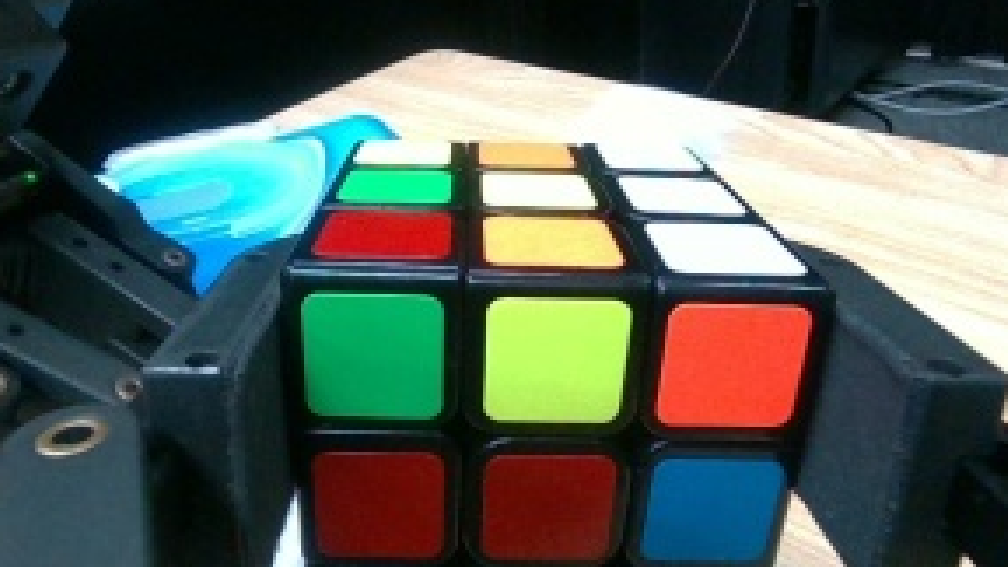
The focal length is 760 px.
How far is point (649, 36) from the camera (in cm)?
150.6
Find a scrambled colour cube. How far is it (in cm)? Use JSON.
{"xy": [551, 362], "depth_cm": 7.2}
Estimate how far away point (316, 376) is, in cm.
7.2
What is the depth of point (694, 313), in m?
0.070
